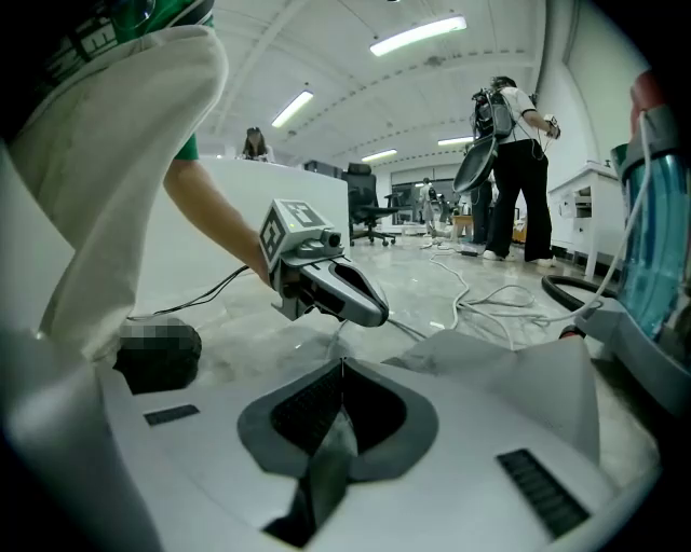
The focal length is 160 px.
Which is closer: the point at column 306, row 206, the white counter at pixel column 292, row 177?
point at column 306, row 206
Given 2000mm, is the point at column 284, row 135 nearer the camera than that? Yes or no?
No
